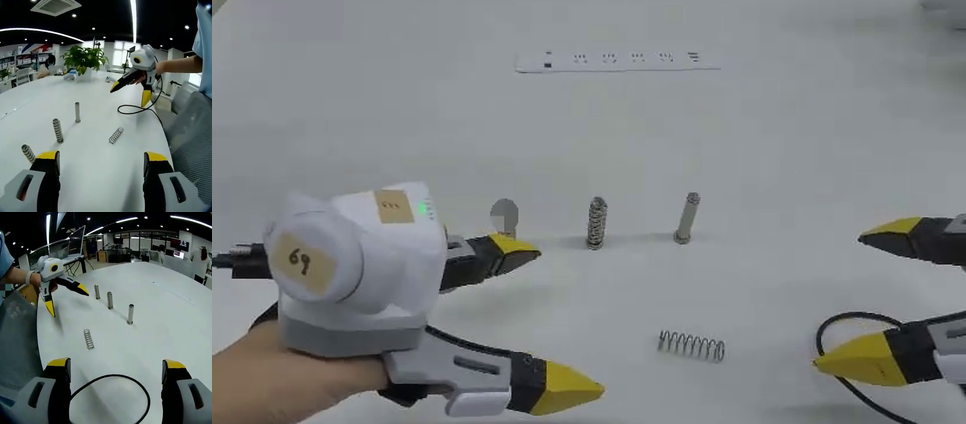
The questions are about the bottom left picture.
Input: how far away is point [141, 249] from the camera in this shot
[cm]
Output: 390.7 centimeters
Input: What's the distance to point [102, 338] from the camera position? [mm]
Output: 223 millimeters
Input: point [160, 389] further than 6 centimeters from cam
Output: Yes
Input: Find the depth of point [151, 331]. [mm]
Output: 219 millimeters
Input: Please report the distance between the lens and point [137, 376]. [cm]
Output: 14.7 centimeters
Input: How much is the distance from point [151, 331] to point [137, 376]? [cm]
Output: 12.1 centimeters
